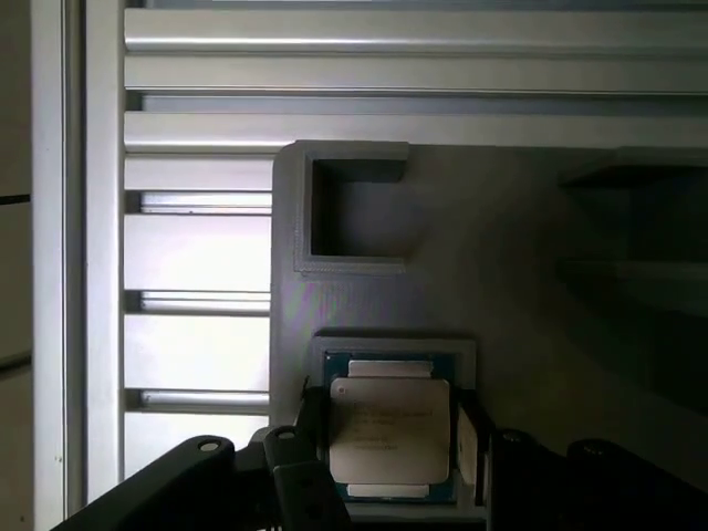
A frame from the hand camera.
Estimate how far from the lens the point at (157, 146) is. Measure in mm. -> Approximately 171 millimetres.
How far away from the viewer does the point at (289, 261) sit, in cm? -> Approximately 16 centimetres.
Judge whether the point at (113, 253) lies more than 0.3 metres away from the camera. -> No.
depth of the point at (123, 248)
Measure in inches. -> Approximately 7 inches.
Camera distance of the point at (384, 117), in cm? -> Approximately 17 centimetres.
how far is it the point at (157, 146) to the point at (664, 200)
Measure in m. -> Approximately 0.18 metres.
